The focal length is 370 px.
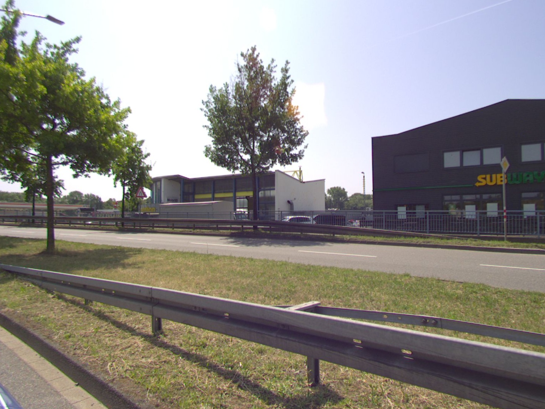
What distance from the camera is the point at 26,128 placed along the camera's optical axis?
13220 millimetres

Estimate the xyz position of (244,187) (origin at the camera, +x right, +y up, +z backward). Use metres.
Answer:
(-3.00, 1.81, -40.21)

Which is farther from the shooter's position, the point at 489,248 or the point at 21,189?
the point at 21,189

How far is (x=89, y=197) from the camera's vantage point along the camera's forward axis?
5602 centimetres

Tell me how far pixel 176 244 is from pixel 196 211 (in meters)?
11.6

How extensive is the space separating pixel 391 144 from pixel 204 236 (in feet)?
48.5

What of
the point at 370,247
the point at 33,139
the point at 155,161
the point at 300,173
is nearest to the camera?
the point at 33,139

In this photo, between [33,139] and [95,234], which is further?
[95,234]

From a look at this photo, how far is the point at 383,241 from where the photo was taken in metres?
14.6

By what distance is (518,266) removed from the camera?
8.85 metres

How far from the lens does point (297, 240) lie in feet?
56.9

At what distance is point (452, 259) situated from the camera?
10.3m

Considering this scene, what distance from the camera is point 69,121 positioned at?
13288 mm

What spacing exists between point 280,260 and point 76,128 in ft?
28.8

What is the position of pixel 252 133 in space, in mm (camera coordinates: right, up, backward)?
(-1059, 3728, -20373)

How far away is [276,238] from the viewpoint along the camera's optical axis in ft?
59.5

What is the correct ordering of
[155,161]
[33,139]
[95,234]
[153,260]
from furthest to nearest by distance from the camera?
1. [155,161]
2. [95,234]
3. [33,139]
4. [153,260]

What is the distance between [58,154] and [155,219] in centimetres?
1939

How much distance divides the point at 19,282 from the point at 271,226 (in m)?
12.7

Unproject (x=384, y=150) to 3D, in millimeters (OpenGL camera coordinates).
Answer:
(8231, 3842, -27014)

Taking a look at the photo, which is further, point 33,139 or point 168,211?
point 168,211

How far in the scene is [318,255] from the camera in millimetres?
12139

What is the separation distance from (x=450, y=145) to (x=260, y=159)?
13.3 metres
